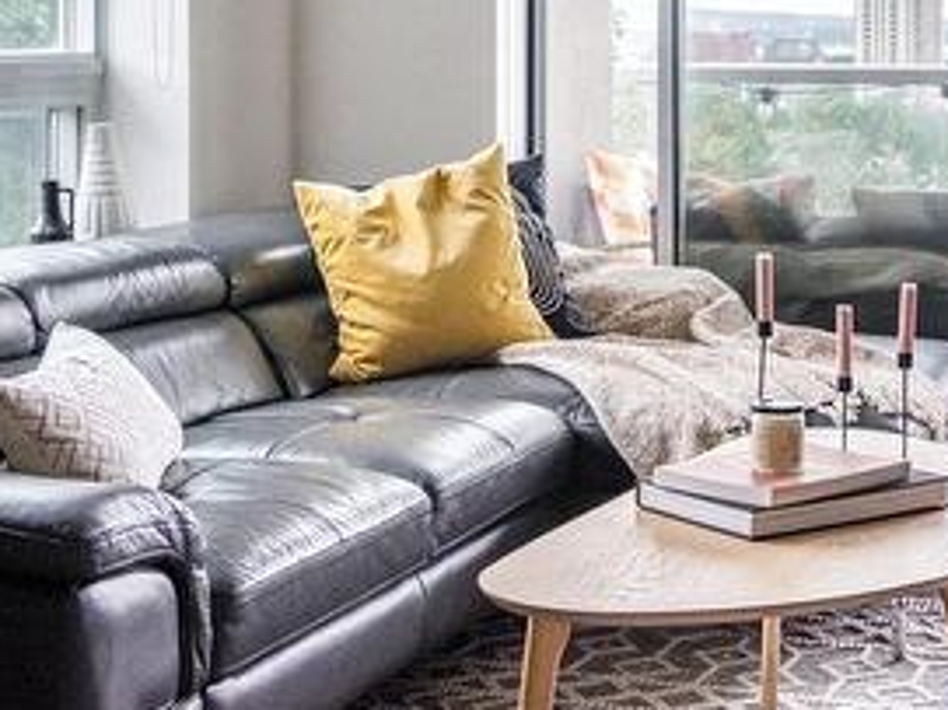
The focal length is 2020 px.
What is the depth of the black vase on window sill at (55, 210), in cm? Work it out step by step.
Edge pixels: (52, 178), (52, 243)
True size ≈ 13.9 cm
Apparent size = 243 - 178 = 65 px
Depth = focal length × true size / apparent size = 2020 × 13.9 / 65 = 432.0 cm
